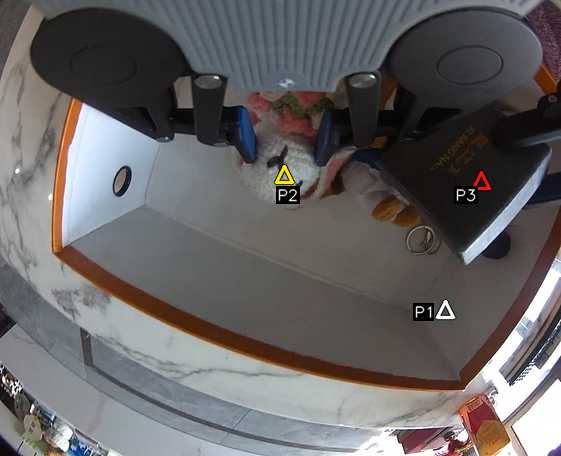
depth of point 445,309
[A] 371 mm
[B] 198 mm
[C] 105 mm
B
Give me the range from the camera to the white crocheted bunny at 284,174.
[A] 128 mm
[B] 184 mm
A
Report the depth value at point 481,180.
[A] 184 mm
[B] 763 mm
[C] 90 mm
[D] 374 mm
C
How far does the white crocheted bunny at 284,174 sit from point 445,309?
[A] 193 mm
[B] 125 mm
A
